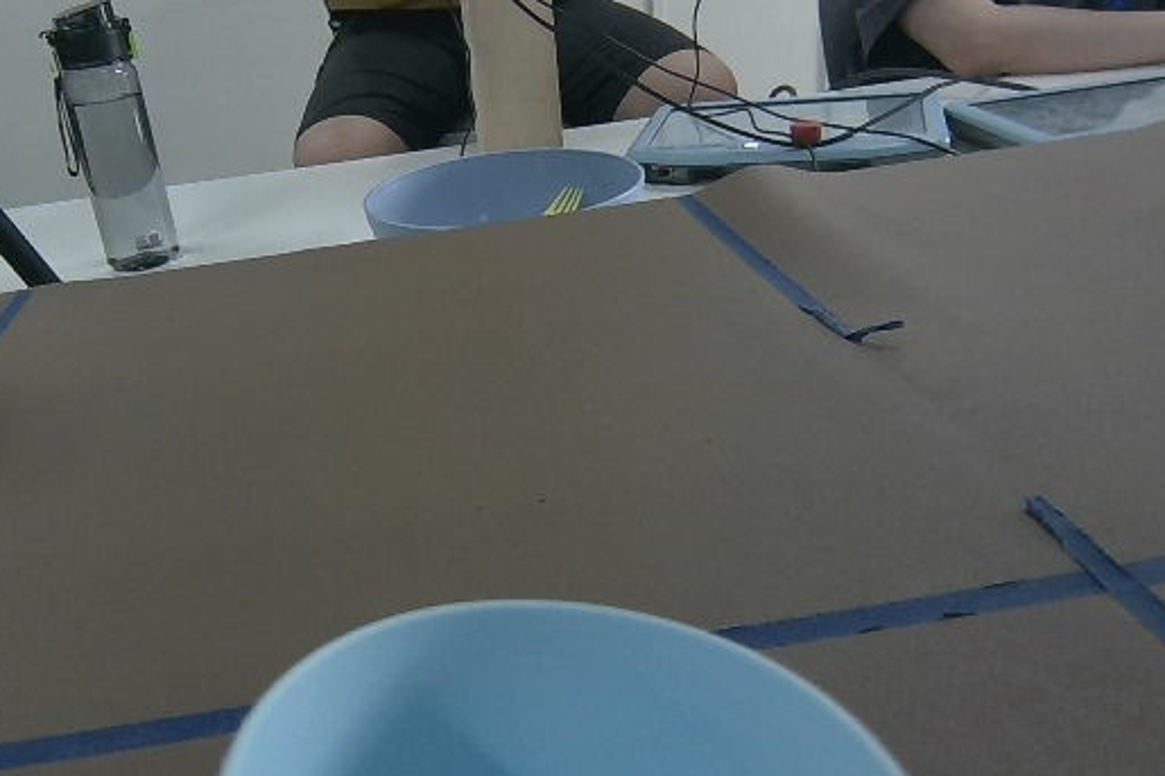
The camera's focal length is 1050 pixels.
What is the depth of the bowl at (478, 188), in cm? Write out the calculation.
Actual size ≈ 19.7 cm
Edges: (364, 207), (639, 165)
Size in the image = √((639 - 364)² + (207 - 165)²) = 278 px
Distance = focal length × actual size / size in the image = 1050 × 19.7 / 278 = 74.4 cm
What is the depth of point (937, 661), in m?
0.267
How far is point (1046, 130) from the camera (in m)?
0.931
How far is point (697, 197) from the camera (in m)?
0.629
